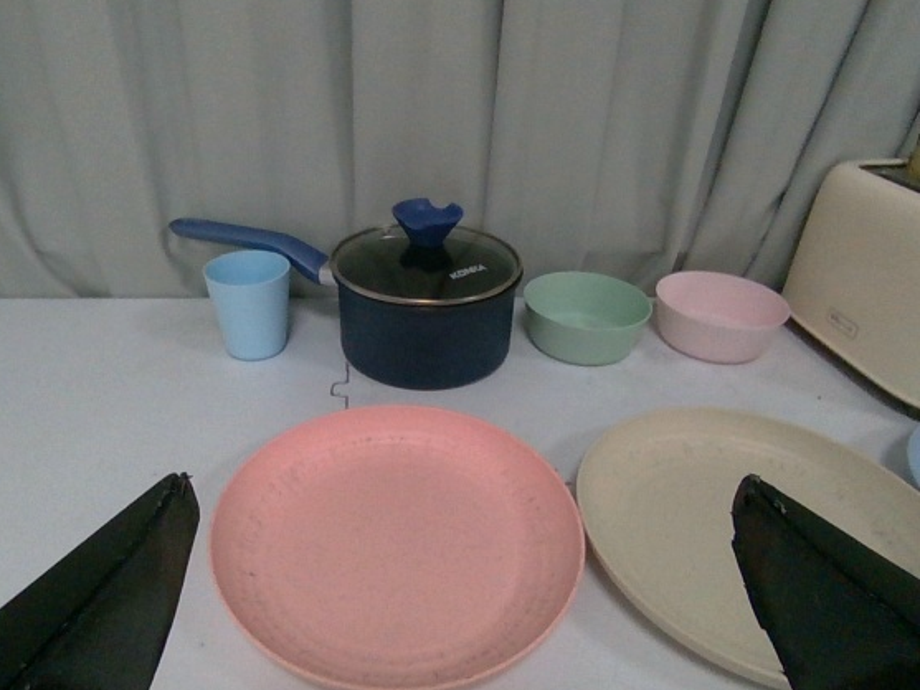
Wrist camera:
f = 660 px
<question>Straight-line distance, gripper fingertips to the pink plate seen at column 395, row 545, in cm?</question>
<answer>approximately 33.7 centimetres</answer>
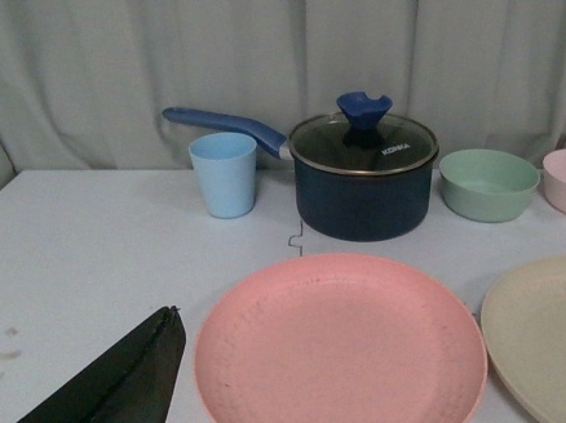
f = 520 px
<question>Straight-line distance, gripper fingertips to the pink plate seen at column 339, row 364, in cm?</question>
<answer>approximately 33.6 centimetres</answer>
